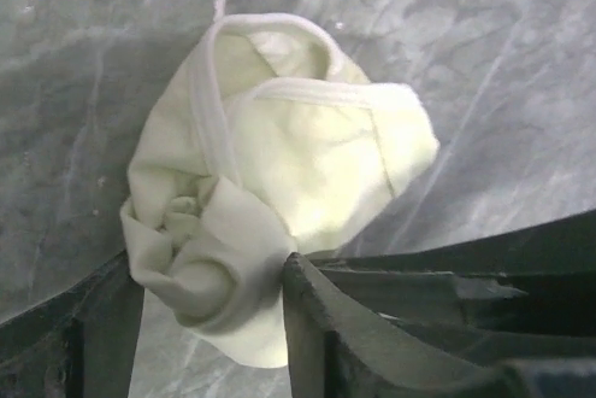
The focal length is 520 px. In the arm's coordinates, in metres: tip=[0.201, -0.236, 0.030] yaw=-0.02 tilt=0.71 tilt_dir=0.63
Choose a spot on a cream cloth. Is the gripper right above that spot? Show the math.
Cream cloth: at (284, 145)
Spot straight below the gripper: (210, 258)
Gap right in the image ≈ 0.027 m
Gap up in the image ≈ 0.029 m
Image right, in the arm's axes = (cos(yaw), sin(yaw)) = (cos(-0.02), sin(-0.02)) = (1.000, -0.020)
Image up, in the arm's axes = (-sin(yaw), cos(yaw)) = (0.020, 1.000)
Move = gap right × image right + gap up × image up = 0.027 × (1.000, -0.020) + 0.029 × (0.020, 1.000) = (0.028, 0.028) m
New position = tip + move = (0.201, -0.236) + (0.028, 0.028) = (0.229, -0.208) m
Distance to move = √(0.028² + 0.028²) = 0.040 m
Lined up (within 0.02 m)? 0.040 ≥ 0.02, so no
